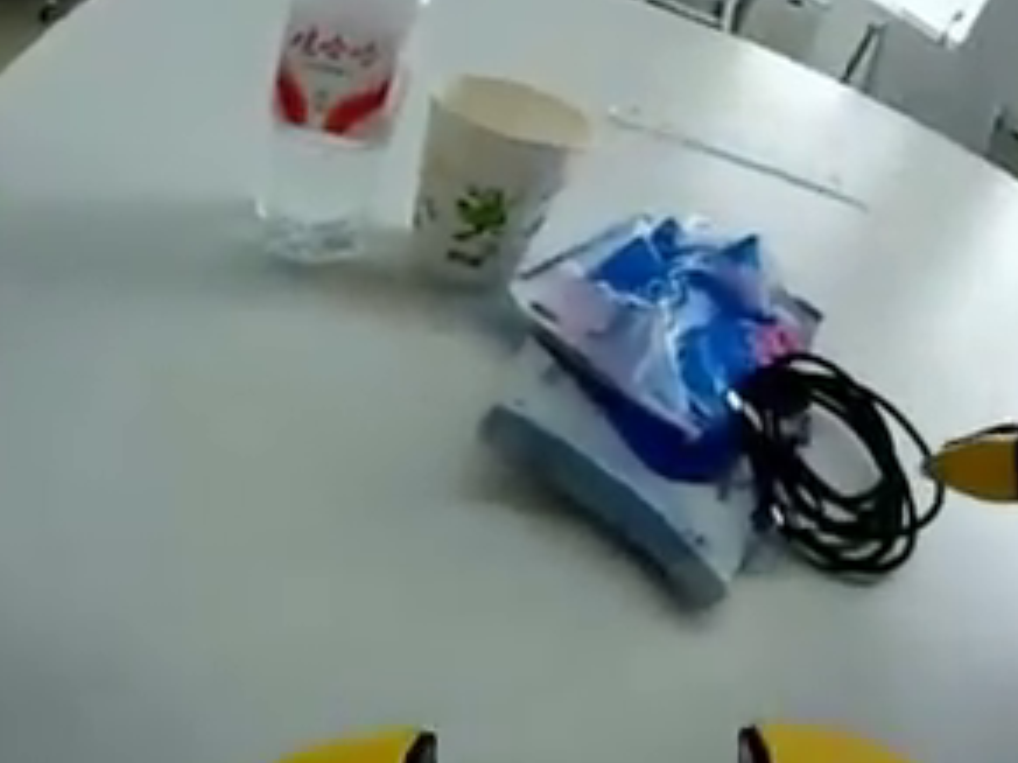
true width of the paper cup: 2.2 inches
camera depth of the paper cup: 10.6 inches
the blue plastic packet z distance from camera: 10.8 inches
